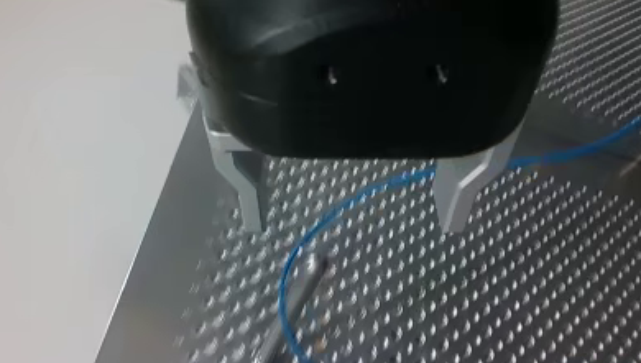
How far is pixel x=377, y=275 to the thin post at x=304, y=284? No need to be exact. ~0.18 m.
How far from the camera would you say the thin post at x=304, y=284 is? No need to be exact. ~0.25 m.
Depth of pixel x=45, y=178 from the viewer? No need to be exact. ~0.42 m.
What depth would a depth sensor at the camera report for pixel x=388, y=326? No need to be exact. ~0.40 m.
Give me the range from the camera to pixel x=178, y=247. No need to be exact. ~0.39 m.
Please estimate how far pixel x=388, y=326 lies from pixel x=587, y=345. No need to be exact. ~0.18 m.
